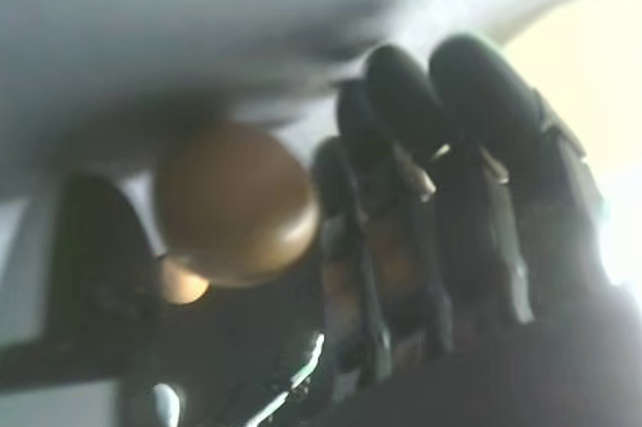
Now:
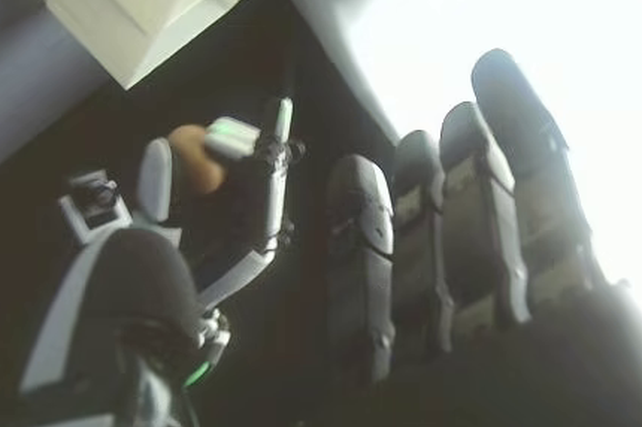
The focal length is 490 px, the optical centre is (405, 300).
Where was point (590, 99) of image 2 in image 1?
out of view
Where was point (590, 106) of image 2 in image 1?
out of view
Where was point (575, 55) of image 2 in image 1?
out of view
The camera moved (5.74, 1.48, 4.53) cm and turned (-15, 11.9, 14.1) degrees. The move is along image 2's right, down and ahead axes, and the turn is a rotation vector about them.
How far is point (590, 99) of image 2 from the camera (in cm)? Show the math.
Same point in image 1: out of view, so can't triangulate
Depth by eye: about 53.0 cm
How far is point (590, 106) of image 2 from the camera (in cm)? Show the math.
Same point in image 1: out of view, so can't triangulate
Depth by eye: about 53.4 cm
